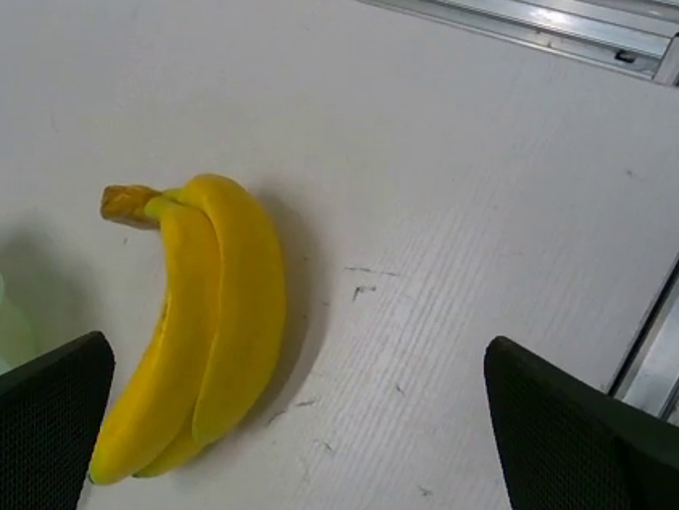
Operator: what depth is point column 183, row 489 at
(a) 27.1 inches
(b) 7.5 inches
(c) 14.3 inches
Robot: (c) 14.3 inches
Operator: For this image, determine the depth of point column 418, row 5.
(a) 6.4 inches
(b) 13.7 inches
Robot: (b) 13.7 inches
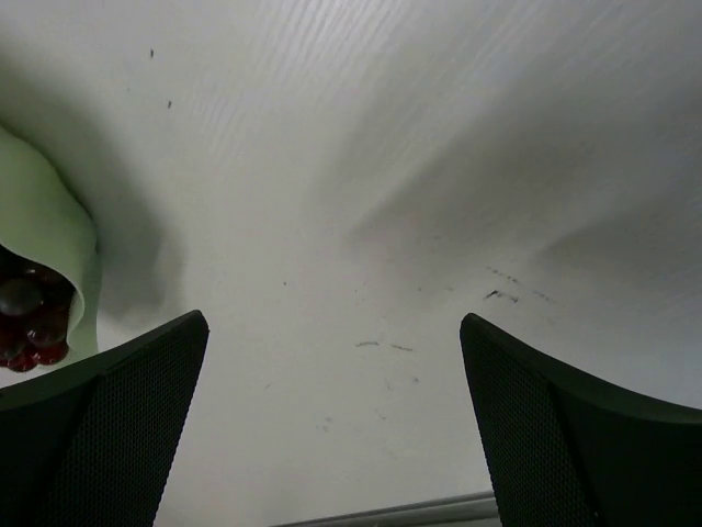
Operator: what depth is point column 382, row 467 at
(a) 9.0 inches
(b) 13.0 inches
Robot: (b) 13.0 inches
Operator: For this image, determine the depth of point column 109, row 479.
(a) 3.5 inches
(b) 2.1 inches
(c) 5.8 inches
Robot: (a) 3.5 inches
